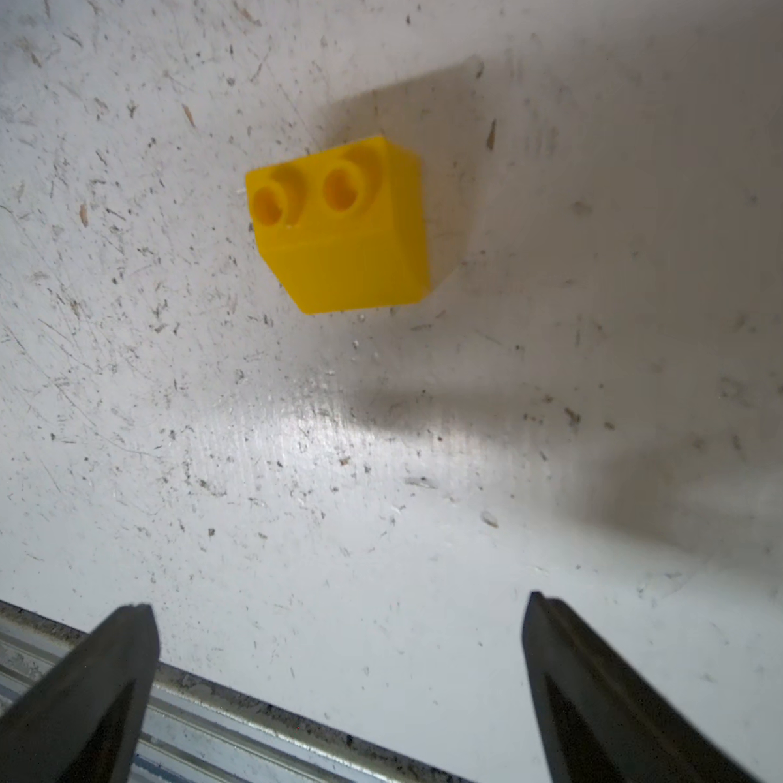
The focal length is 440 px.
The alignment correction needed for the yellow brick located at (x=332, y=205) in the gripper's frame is 0.1 cm to the left and 7.8 cm up.
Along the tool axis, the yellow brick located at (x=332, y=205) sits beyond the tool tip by 3.0 cm.
